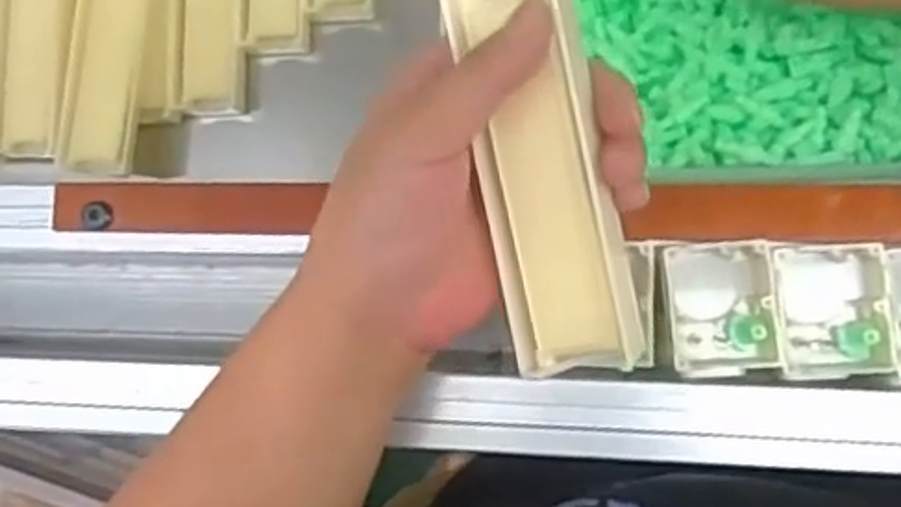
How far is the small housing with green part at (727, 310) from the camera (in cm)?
36.6
